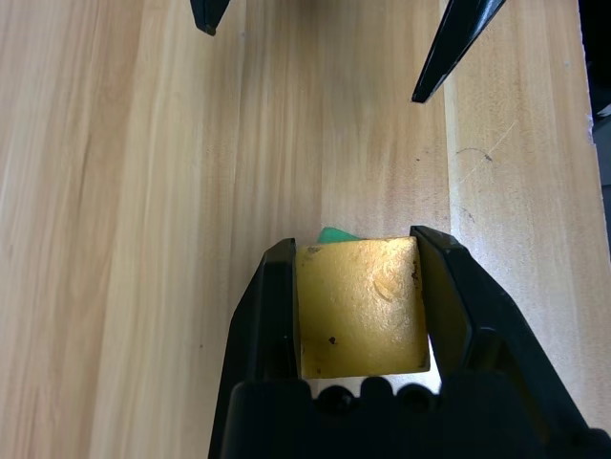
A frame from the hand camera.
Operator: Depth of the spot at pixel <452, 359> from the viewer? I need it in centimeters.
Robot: Estimated at 9.5 centimeters.
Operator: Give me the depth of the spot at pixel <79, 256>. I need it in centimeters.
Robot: The spot at pixel <79, 256> sits about 24.8 centimeters away.
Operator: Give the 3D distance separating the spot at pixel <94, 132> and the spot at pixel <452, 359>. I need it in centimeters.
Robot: roughly 26.9 centimeters
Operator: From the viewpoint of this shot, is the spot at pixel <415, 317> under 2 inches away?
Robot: No
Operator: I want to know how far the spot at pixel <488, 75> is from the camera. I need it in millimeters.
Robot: It's roughly 245 millimeters from the lens.
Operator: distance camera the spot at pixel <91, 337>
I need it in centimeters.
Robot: Looks like 23.8 centimeters.
